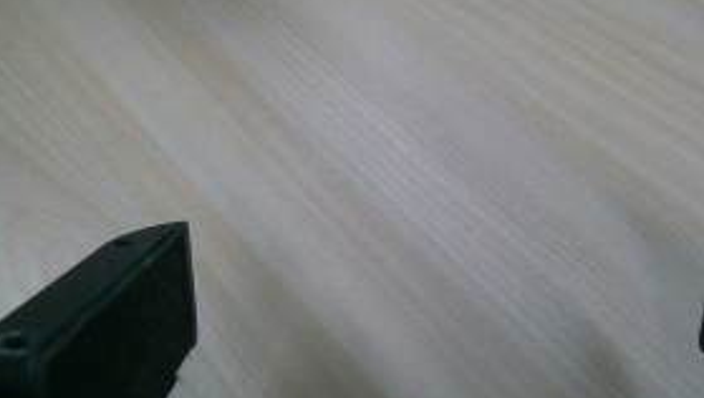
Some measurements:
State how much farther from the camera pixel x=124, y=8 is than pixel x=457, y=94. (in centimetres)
Just about 2.3 centimetres.
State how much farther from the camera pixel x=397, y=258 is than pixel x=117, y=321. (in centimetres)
Just about 5.6 centimetres.
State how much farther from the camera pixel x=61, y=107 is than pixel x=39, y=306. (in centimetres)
Just about 8.8 centimetres.
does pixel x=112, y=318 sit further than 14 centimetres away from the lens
No.
